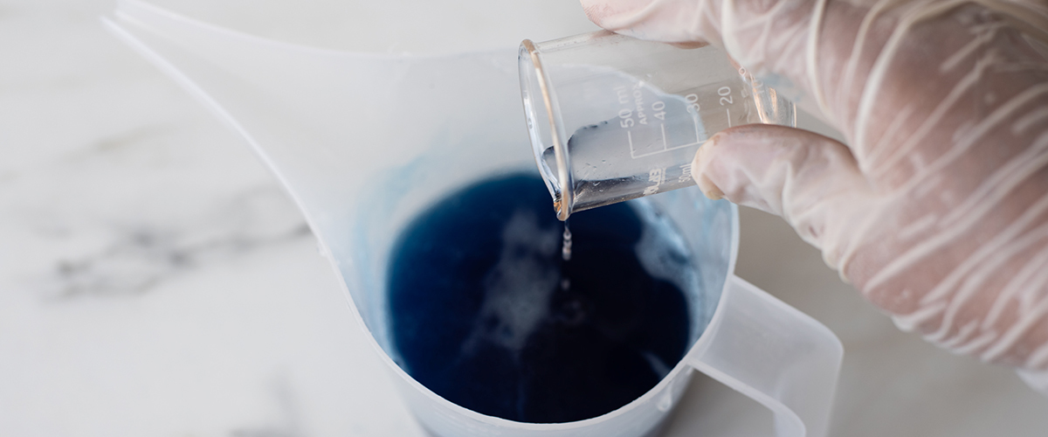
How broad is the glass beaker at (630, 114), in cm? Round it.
Around 4 cm across.
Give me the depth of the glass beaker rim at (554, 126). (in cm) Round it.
The camera is 19 cm from the glass beaker rim at (554, 126).
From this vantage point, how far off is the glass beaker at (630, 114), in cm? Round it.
Close to 20 cm.
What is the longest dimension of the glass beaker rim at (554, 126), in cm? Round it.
I'd put the glass beaker rim at (554, 126) at 4 cm.
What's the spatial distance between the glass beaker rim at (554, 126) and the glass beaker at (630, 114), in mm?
It comes to 19 mm.
